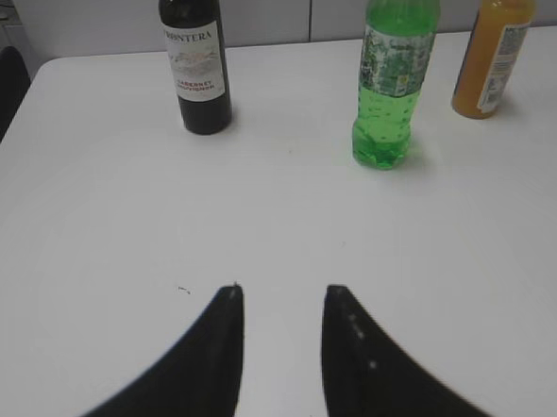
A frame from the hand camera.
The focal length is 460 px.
What is the true 3D distance from the point at (497, 365) to the point at (299, 68)? Roughly is fine. Reply in plain English.
Answer: That's roughly 18 inches.
How far is the point at (299, 68) from where the picture was taken? Roughly is fine. Reply in plain English.
Answer: Maybe 26 inches.
Depth of the point at (384, 360) from the viewer? Roughly is fine. Reply in plain English.
Answer: About 3 inches.
How far is the point at (384, 174) from me, looking through this camera? Roughly is fine. Reply in plain English.
Answer: Around 20 inches.
Report the point-to-point distance between the point at (504, 341) and the point at (120, 265). Roughly is fine. Reply in plain English.
Answer: My estimate is 13 inches.
what depth is the point at (120, 265) at
Roughly is fine. Reply in plain English.
Answer: About 17 inches from the camera.
How far off is the point at (497, 365) from whoever took this picture? Roughly is fine. Reply in plain English.
Answer: 14 inches.
Give the depth of the point at (213, 313) relative to the camera. Roughly is fine. Reply in plain English.
Answer: About 4 inches.
